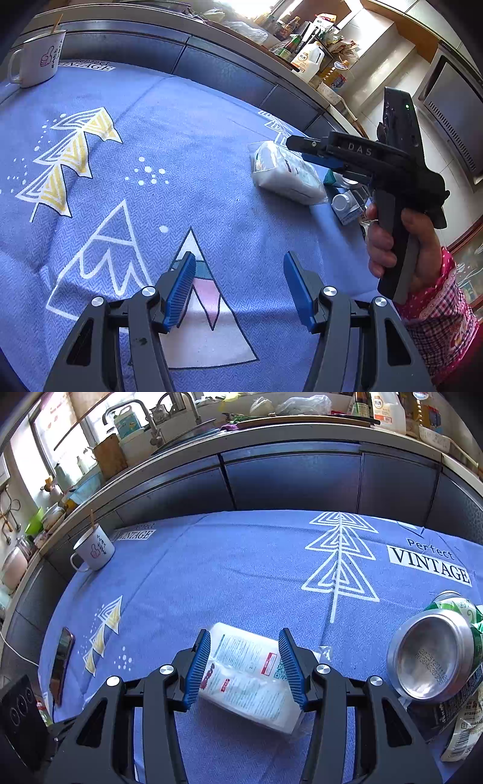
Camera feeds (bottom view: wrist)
Prompt: Which lies at the greater depth: the point at (370, 572) or the white mug located at (95, 550)?
Response: Probably the white mug located at (95, 550).

Prompt: Given the point at (140, 539) and the blue tablecloth located at (241, 572), return the one closer to the camera.
Response: The blue tablecloth located at (241, 572) is closer.

Prompt: The white plastic tissue pack located at (250, 676) or the point at (381, 479): which one is nearer the camera?
Response: The white plastic tissue pack located at (250, 676) is nearer.

Prompt: From the camera, how far is the kitchen counter located at (271, 431)?
Response: Its depth is about 307mm.

